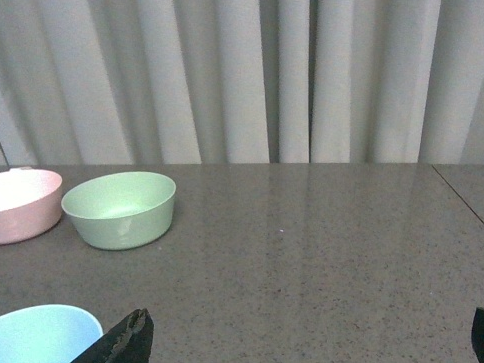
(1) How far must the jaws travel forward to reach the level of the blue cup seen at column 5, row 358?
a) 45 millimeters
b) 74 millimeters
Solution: b) 74 millimeters
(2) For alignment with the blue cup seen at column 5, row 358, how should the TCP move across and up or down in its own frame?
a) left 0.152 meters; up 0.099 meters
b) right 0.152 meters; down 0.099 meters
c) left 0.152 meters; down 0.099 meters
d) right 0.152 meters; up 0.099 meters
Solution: c) left 0.152 meters; down 0.099 meters
